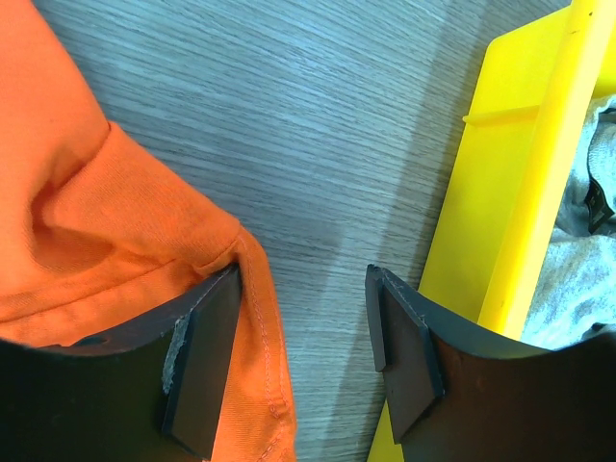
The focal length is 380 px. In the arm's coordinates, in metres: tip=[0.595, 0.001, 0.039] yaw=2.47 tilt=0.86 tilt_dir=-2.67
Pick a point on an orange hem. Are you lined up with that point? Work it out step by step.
Orange hem: pixel (261, 318)
Where the gripper would land if lowered vertically: (286, 268)
Offset right in the picture ≈ -0.014 m
Offset up in the picture ≈ -0.018 m
Picture right, in the arm's axes = (cos(yaw), sin(yaw)) = (cos(2.47), sin(2.47)) = (-0.783, 0.622)
Picture up, in the arm's axes = (-sin(yaw), cos(yaw)) = (-0.622, -0.783)
Move = offset right × picture right + offset up × picture up = -0.014 × (-0.783, 0.622) + (-0.018) × (-0.622, -0.783) = (0.022, 0.005) m
New position = tip + move = (0.595, 0.001) + (0.022, 0.005) = (0.617, 0.006) m
Length of the move = √(0.022² + 0.005²) = 0.023 m
Lined up (within 0.02 m)? 0.023 ≥ 0.02, so no
